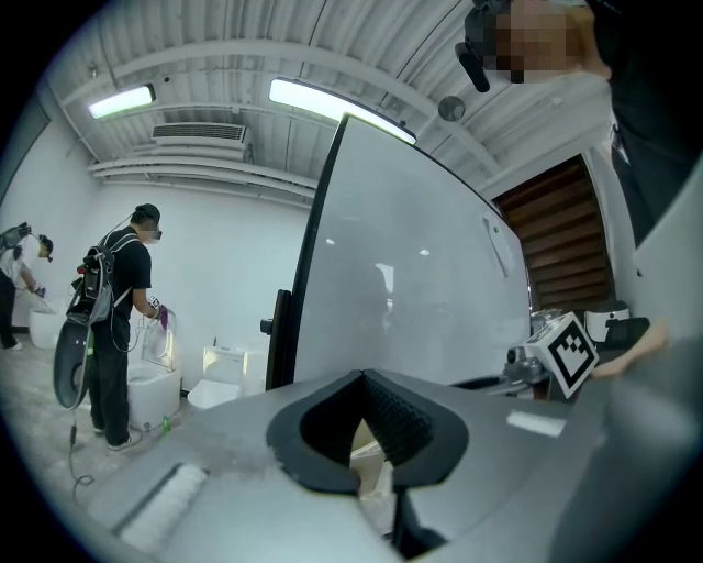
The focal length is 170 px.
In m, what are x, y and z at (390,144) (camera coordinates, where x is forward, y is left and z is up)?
(0.412, -0.109, 0.428)

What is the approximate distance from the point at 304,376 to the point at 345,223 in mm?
273

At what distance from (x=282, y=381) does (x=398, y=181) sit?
495 mm

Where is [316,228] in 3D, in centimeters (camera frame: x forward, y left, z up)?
(27.7, 6.6, 9.8)

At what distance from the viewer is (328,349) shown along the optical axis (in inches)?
9.99

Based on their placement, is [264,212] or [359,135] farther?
[264,212]

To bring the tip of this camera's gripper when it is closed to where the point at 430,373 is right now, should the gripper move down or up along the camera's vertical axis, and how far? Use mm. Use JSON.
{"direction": "down", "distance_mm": 145}

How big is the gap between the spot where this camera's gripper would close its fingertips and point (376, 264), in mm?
227

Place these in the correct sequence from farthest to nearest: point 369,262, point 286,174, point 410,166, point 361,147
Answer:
point 286,174 > point 410,166 > point 361,147 > point 369,262

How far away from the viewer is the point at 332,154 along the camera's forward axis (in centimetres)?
32.0

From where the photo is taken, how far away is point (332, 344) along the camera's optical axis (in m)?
0.257

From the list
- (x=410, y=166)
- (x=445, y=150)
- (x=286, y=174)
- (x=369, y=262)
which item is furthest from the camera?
(x=286, y=174)

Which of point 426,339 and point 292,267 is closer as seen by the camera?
point 426,339

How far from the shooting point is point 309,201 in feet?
6.924

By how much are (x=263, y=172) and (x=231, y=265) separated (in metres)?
1.157

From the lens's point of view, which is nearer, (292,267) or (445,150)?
(445,150)

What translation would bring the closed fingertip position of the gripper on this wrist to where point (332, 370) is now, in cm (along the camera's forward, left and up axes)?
(14.0, 4.4, -8.5)

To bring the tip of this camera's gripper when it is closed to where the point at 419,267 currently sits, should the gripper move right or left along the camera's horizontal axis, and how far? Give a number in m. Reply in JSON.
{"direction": "right", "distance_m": 0.137}

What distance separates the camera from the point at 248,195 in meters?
1.825

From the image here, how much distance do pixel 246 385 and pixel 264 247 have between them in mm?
1638

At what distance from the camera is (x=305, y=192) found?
183.3 centimetres

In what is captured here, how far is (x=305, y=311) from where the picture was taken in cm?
24.9

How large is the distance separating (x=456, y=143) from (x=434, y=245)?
1.749m

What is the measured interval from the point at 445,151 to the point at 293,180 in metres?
1.697

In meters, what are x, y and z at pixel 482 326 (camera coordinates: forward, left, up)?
(0.432, -0.396, -0.129)

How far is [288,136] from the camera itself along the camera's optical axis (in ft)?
4.451

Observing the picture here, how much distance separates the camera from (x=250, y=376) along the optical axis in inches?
62.01
